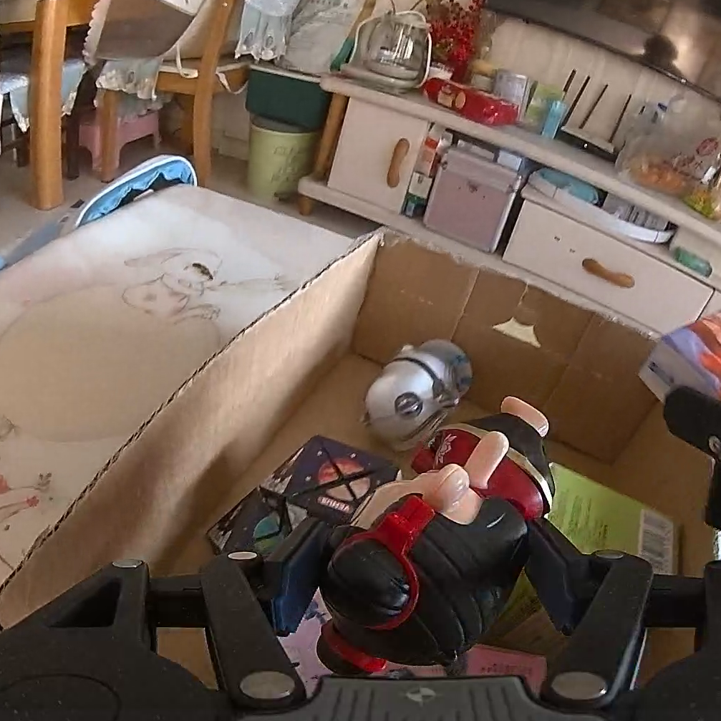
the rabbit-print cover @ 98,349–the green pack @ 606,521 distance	12 in
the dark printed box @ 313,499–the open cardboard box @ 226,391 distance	2 in
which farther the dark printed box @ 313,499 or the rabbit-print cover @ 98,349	the rabbit-print cover
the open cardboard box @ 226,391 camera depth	8 in
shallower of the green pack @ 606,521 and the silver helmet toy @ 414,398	the green pack
